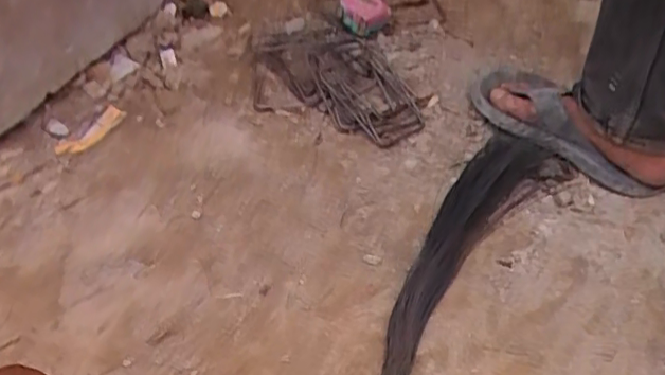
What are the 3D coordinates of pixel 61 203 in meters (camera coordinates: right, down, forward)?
(-0.332, 0.020, 0.778)

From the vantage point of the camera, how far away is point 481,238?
77.6 cm

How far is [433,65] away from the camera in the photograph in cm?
109.3

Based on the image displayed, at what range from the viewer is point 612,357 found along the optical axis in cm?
65.8

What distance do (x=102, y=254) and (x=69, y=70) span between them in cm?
37.2

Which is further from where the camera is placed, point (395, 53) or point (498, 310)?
point (395, 53)

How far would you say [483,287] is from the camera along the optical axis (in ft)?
2.33

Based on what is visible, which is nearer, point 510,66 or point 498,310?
point 498,310

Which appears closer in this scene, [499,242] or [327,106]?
[499,242]

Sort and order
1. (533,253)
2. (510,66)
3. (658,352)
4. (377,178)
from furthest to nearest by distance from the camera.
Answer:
1. (510,66)
2. (377,178)
3. (533,253)
4. (658,352)

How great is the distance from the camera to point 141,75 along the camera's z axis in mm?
1000

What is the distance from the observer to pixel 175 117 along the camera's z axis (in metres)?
0.90

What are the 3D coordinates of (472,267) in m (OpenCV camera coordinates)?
(0.161, 0.092, 0.728)

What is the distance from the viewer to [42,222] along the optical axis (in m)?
0.73

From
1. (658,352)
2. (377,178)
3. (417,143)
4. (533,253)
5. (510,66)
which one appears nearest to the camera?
(658,352)

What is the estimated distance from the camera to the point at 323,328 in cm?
66.6

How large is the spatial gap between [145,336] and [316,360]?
0.17 meters

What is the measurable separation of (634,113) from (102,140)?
697 millimetres

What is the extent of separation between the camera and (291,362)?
63.4 centimetres

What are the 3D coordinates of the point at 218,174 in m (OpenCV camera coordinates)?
(-0.151, -0.018, 0.839)

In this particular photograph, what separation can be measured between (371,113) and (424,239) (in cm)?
25.4

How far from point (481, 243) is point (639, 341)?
19.7 cm

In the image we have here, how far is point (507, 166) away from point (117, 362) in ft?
1.75
